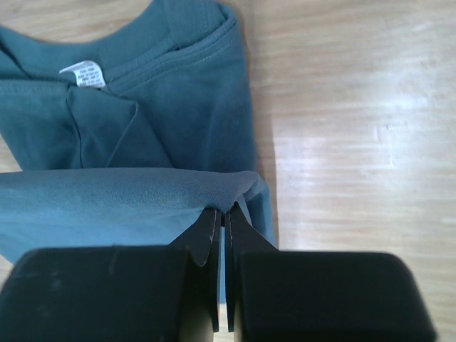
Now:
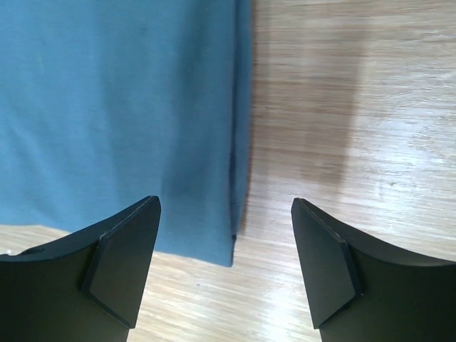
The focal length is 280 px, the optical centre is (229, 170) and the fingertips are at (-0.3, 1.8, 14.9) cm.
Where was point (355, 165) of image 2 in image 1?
[354, 115]
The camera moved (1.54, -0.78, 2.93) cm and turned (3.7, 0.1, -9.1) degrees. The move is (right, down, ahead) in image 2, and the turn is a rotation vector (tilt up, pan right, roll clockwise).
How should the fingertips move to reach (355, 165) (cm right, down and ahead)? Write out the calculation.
In image 1: (354, 115)
Lens distortion: small
Corrected for the turn = (354, 115) rotated by (-3.7, -0.1, 9.1) degrees = (358, 154)
Parallax in y = 154 - 165 = -11 px
Pixels from centre = 154 - 170 = -16 px
Depth = (focal length * move down - pixels from centre * move ahead) / parallax = (280 * (-0.78) - (-16) * 2.93) / (-11) = (-218.4 - (-46.88)) / (-11) = -171.52 / (-11) = 15.6 cm
Right of the camera = (x - centre x) * depth / focal length = (355 - 229) * 15.6 / 280 = 7.0 cm
Down from the camera = (y - centre y) * depth / focal length = (165 - 170) * 15.6 / 280 = -0.3 cm
From the fingertips = (right, down, depth) - fingertips = (7.0, -0.3, 15.6) - (-0.3, 1.8, 14.9) = (7.3, -2.1, 0.7) cm
Is that point where the fingertips would close? no
